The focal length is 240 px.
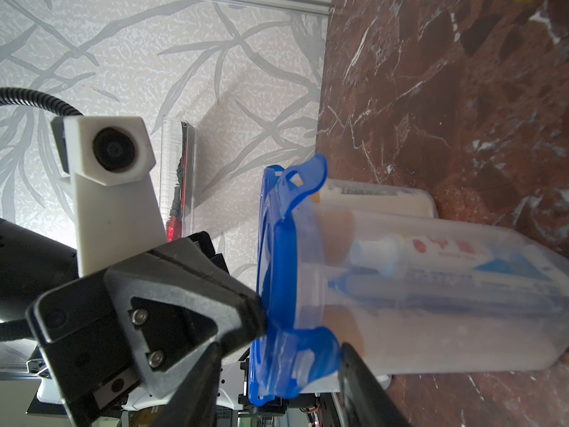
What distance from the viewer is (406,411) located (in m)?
0.228

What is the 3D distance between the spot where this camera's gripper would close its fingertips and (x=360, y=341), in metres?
0.033

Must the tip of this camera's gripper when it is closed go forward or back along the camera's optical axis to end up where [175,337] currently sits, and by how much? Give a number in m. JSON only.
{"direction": "forward", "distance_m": 0.026}

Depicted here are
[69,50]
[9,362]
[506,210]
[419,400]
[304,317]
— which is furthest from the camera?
[9,362]

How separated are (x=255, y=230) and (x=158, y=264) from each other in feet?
2.028

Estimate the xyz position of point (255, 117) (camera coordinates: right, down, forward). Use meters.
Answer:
(-0.083, -0.250, 0.671)

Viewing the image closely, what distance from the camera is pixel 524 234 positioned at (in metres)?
0.142

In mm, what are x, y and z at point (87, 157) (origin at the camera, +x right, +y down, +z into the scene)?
(-94, -25, 111)

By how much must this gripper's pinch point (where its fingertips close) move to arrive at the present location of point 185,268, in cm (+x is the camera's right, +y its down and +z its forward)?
(-4.4, -2.7, 1.6)

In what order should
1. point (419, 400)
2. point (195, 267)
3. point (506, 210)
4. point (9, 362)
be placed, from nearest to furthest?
point (195, 267)
point (506, 210)
point (419, 400)
point (9, 362)

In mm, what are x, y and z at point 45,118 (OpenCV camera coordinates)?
(-622, -230, 603)

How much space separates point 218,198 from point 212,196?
1.9 centimetres

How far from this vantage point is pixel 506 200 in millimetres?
153

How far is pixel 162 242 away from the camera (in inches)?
6.35

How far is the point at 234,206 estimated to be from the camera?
71.0 centimetres

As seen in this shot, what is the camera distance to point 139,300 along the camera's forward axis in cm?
11.3

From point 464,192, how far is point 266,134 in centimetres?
56.8

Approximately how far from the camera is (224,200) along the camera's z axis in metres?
0.703

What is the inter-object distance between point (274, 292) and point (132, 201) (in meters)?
0.106

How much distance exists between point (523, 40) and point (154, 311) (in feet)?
0.837

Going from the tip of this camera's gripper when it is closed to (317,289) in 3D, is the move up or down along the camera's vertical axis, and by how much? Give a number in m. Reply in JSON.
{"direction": "up", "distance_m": 0.024}

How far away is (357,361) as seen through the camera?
0.265ft

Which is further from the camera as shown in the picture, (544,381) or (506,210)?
(506,210)

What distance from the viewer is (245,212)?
0.718 meters

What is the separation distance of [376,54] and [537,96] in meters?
0.239

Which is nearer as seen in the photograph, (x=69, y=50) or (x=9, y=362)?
(x=69, y=50)

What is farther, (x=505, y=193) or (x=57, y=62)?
(x=57, y=62)
